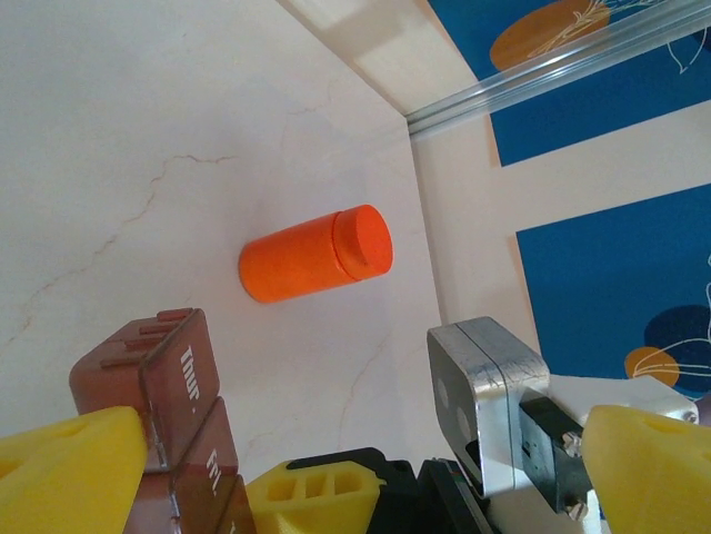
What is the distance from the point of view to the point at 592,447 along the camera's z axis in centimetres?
8.8

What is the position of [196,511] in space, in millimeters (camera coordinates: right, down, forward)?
(-39, 60, 106)

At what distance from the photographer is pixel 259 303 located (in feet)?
1.137

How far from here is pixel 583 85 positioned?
659 millimetres

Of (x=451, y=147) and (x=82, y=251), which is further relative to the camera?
(x=451, y=147)

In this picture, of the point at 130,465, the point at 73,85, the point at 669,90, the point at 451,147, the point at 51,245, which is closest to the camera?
the point at 130,465

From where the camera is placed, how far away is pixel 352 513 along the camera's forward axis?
149mm

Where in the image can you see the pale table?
[133, 111]

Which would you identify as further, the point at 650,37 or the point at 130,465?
the point at 650,37

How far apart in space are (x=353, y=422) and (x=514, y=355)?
12.75 inches

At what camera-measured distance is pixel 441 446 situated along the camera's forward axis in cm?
57.2

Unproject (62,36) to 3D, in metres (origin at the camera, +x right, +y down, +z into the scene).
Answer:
(-0.174, -0.136, 0.256)

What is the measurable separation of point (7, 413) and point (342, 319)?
0.286m

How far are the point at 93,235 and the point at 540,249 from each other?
0.598 m

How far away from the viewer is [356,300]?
0.471 metres

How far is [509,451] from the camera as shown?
11.5 cm

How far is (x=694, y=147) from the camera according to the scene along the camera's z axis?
58.0cm

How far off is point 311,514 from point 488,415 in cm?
7.6
